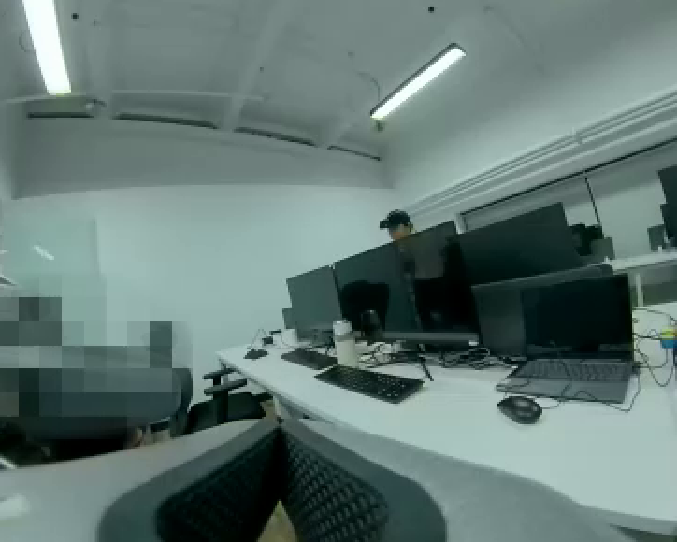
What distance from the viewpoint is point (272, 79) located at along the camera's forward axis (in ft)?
9.163

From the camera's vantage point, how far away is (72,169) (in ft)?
6.658

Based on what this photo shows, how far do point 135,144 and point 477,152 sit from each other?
4054 mm

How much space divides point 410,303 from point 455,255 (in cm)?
24.0

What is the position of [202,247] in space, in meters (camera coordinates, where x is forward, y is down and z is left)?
(2.751, -0.260, 1.420)

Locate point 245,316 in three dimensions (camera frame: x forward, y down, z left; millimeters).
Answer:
(2875, 492, 980)

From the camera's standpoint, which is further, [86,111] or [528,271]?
[86,111]

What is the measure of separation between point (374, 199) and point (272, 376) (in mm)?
3801

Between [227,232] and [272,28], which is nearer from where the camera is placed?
[272,28]

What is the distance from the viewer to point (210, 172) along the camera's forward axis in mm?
2987

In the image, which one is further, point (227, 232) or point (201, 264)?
point (227, 232)

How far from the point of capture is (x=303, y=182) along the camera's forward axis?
3778 millimetres

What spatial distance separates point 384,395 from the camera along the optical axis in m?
0.772

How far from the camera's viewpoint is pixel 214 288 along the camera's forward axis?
273.0 centimetres

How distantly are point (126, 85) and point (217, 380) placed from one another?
3067 mm

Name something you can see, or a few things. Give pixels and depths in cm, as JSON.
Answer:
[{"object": "mouse", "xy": [522, 410], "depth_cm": 51.8}]

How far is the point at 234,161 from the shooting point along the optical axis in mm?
3220

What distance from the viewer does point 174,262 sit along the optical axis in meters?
2.539
